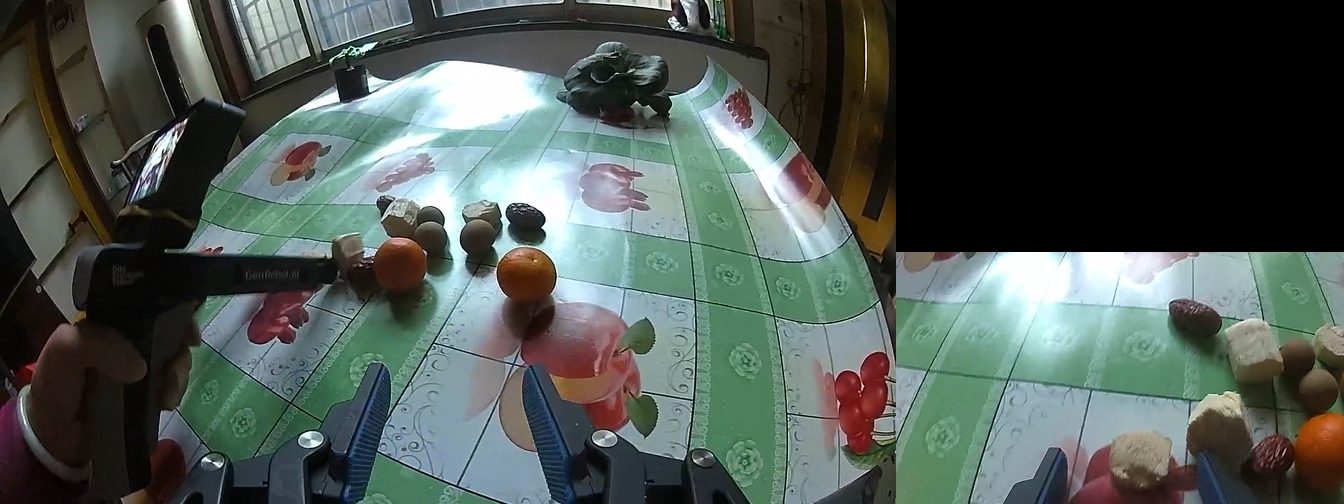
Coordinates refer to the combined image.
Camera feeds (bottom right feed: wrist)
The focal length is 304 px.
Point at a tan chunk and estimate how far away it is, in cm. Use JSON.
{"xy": [1140, 467], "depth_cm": 11.8}
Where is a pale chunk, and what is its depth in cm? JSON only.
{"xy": [1220, 430], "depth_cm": 11.9}
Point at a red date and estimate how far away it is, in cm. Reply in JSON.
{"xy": [1270, 459], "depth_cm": 11.7}
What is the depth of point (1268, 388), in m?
0.152
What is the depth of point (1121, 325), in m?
0.173
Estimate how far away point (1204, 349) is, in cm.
16.5
